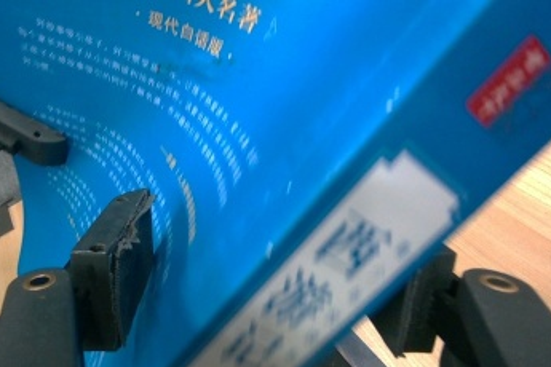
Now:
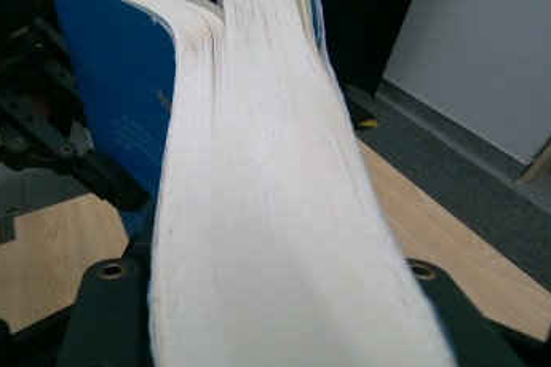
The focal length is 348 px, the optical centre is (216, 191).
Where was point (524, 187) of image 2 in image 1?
out of view
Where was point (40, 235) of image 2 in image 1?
hidden
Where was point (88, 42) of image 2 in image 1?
moved
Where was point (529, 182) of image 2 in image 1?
out of view
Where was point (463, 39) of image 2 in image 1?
out of view
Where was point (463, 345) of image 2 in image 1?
on the gripper
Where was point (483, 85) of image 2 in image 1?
out of view
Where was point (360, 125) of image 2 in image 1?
hidden
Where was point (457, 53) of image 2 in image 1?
out of view
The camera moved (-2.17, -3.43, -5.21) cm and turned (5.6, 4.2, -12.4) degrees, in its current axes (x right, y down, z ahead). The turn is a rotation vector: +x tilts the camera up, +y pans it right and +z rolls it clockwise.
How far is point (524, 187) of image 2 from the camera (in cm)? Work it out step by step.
Match in image 1: out of view, so can't triangulate
Depth ≈ 127.2 cm
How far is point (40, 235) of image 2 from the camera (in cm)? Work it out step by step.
Match in image 1: hidden, so can't triangulate
Depth ≈ 43.8 cm
